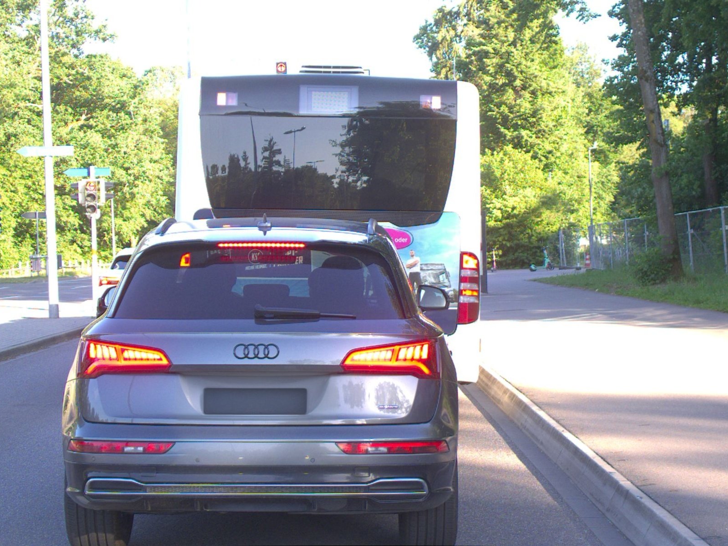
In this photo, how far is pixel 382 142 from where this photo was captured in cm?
1257

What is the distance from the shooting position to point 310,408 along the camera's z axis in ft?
22.4

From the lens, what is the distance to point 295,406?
682cm

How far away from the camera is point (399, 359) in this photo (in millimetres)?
6895

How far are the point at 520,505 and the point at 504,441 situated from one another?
2880mm

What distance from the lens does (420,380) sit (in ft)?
23.0

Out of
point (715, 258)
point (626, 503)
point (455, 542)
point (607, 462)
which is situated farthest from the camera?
point (715, 258)

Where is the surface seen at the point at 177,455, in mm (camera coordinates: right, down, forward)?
(-810, 784, 6754)

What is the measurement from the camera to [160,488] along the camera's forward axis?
6769 millimetres

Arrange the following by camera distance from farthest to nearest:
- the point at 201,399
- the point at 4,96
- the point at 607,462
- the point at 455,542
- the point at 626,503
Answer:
the point at 4,96, the point at 607,462, the point at 626,503, the point at 455,542, the point at 201,399

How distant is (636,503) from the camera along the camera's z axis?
8.41 m

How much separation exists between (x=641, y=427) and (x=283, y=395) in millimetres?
5231

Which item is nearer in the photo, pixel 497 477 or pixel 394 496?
pixel 394 496

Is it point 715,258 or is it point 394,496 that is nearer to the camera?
point 394,496

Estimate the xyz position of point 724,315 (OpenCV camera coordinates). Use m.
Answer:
(5.99, 0.71, 25.99)

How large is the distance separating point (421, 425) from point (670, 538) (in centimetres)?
151

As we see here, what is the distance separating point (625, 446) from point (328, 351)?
404cm

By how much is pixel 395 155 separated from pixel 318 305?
527cm

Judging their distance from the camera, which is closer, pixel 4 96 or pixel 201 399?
pixel 201 399

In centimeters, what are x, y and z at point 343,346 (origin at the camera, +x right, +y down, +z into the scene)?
(-9, 32, 691)

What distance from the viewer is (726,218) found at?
153 ft

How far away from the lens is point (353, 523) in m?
6.92

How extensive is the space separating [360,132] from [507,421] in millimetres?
2889
